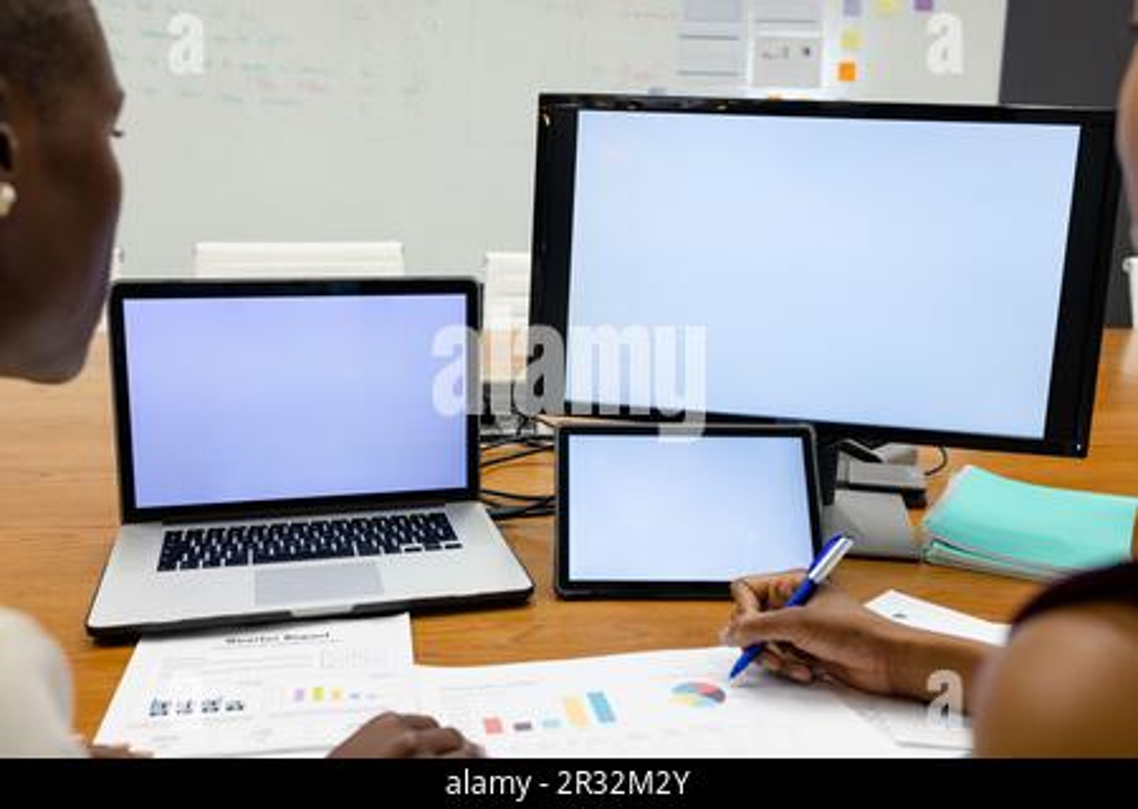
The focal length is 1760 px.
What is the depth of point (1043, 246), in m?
1.603
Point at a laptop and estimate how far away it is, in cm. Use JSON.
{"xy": [299, 453], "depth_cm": 165.7}
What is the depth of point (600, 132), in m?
1.671
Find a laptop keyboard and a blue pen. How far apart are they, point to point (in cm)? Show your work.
Laptop keyboard: at (307, 542), depth ≈ 161.7 cm
Blue pen: at (805, 590), depth ≈ 148.5 cm
Offset in the image plane ≈ 44.0 cm
Depth offset = 161.7 − 148.5 = 13.2 cm
Distance = √(offset in the image plane² + depth offset²) = √(44.0² + 13.2²) = 45.9 cm
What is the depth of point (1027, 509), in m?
1.787
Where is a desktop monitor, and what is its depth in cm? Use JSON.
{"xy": [830, 264], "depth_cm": 165.5}
